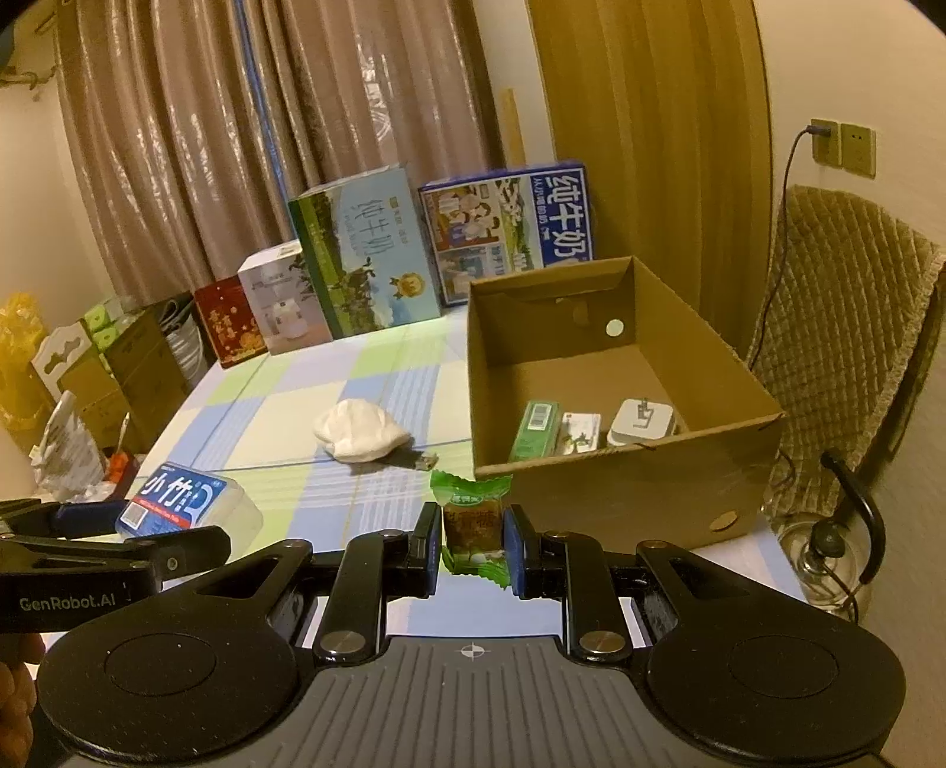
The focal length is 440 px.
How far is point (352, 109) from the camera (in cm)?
126.9
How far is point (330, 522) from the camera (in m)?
0.43
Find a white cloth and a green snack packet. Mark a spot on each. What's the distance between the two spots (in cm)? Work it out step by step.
White cloth: pixel (356, 430), depth: about 48.7 cm
Green snack packet: pixel (471, 505), depth: about 14.3 cm
Gap across the image: about 13.1 cm
Depth gap = 48.7 - 14.3 = 34.4 cm
Straight-line distance = sqrt(gap across the image^2 + depth gap^2) = sqrt(13.1^2 + 34.4^2) = 36.8 cm
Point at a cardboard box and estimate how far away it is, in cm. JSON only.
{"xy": [497, 222], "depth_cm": 70.1}
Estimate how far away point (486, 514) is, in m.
0.14
